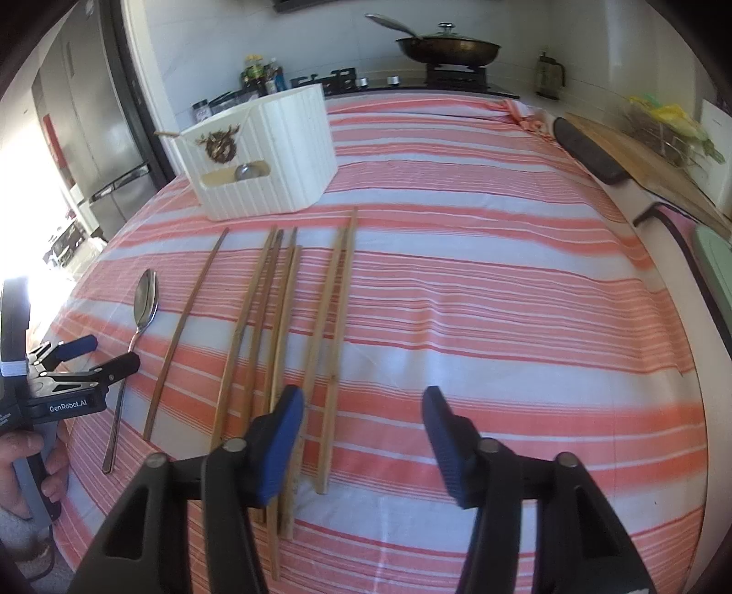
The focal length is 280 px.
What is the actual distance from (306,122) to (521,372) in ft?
0.924

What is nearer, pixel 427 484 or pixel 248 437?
pixel 248 437

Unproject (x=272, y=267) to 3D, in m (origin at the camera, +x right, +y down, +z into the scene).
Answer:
(-0.072, -0.039, 0.219)

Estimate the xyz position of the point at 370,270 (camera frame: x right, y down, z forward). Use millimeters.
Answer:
(7, -33, 206)

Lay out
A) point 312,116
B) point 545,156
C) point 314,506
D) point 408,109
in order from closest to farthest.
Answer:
point 314,506
point 312,116
point 545,156
point 408,109

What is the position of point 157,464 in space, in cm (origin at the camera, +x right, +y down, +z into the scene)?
(-6.1, 4.4, 5.8)

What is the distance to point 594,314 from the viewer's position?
150 mm

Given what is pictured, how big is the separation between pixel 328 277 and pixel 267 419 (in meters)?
0.132

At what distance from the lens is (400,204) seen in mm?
256

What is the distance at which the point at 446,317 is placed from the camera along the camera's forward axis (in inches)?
6.73

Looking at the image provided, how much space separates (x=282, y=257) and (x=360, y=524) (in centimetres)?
20.5

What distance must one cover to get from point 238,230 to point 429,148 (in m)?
0.286

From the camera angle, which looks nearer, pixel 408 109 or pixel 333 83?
pixel 408 109

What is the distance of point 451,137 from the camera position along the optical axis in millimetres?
376

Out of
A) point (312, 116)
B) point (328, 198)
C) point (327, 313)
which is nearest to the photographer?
point (327, 313)

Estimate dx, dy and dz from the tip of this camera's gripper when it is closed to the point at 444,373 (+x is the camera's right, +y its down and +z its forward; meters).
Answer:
(0.045, -0.004, 0.019)

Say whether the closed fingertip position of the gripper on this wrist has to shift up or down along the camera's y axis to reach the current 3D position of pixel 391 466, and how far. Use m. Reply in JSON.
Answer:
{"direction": "down", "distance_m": 0.036}

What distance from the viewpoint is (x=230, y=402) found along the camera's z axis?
15.3cm

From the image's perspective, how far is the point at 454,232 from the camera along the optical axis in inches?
8.67

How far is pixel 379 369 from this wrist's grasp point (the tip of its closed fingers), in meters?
0.029

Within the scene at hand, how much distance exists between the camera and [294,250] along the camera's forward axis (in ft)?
0.741

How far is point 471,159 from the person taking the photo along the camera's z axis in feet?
1.024

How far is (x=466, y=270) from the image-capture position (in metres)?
0.193

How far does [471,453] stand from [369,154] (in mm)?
393

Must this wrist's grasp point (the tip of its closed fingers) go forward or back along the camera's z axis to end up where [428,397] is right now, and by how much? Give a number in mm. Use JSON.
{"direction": "back", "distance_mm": 24}

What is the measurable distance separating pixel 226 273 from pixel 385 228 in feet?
0.484

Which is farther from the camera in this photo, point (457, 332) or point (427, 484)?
point (457, 332)
